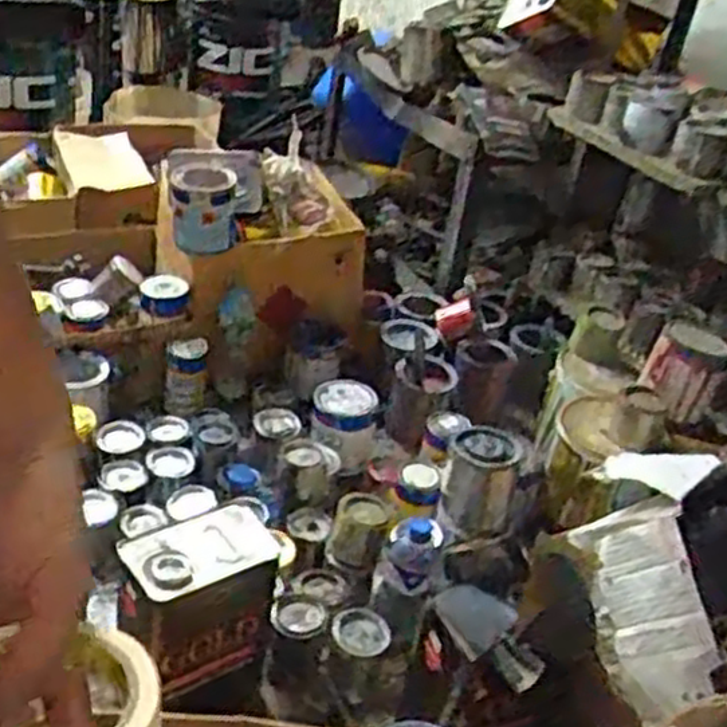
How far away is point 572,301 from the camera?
176.0cm

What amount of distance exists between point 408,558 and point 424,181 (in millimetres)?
1139

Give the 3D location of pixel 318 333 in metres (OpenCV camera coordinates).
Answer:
(-0.077, -0.051, 1.623)

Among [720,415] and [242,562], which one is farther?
[720,415]

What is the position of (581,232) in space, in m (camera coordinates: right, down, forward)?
(0.411, -0.249, 1.853)

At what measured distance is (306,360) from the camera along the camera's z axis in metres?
1.607

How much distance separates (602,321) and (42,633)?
4.592ft

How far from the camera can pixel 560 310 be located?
175.9 cm

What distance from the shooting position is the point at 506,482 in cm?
129.5

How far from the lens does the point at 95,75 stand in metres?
2.471

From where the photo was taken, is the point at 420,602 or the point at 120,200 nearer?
the point at 420,602

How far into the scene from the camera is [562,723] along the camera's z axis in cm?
110.7

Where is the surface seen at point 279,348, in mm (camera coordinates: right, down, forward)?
(-143, -27, 1626)

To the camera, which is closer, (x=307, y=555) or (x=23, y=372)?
(x=23, y=372)

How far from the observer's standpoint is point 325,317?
165.0cm

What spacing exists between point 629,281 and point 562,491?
47.8 cm

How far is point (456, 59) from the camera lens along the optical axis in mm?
1926

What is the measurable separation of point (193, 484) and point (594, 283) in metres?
0.831

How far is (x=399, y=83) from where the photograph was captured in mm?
2022

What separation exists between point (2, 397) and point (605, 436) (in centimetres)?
114.8

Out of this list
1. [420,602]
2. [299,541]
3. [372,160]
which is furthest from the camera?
[372,160]

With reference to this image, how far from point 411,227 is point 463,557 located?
1161 millimetres

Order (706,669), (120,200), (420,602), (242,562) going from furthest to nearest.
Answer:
(120,200) > (420,602) > (242,562) > (706,669)
